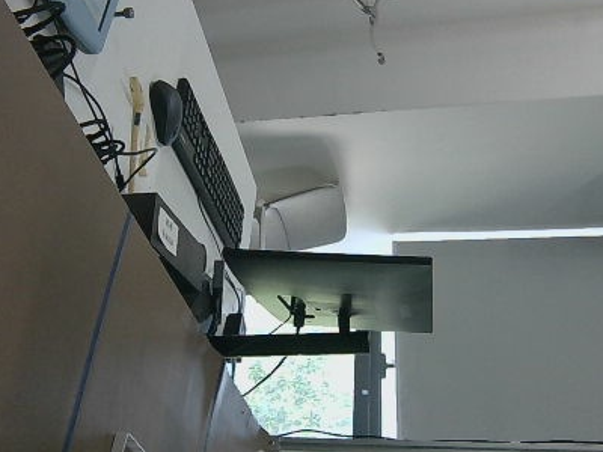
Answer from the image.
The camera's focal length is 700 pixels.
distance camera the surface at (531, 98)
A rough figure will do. 2.30 metres
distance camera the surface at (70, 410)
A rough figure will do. 0.66 metres
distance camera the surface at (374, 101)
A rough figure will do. 2.41 metres
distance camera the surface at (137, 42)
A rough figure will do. 1.13 metres
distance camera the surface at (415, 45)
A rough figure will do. 2.49 metres
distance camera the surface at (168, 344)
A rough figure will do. 0.92 metres
